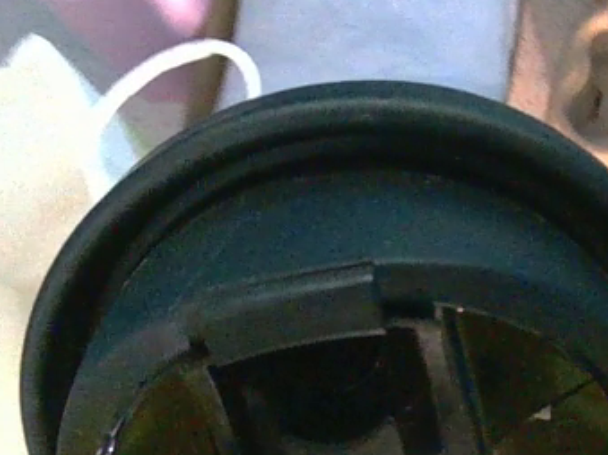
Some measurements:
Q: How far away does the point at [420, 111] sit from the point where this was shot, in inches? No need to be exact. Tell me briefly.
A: The point at [420, 111] lies at roughly 3 in from the camera.
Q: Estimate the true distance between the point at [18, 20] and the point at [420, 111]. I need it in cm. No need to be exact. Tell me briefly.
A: Between the point at [18, 20] and the point at [420, 111], the distance is 63 cm.
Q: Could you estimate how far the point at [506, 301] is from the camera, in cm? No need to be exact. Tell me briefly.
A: Relative to the camera, the point at [506, 301] sits at a depth of 6 cm.
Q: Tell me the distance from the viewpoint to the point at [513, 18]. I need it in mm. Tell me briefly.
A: The camera sees the point at [513, 18] at a depth of 489 mm.
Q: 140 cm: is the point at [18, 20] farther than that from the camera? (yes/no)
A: no
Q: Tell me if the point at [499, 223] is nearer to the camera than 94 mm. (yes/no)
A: yes
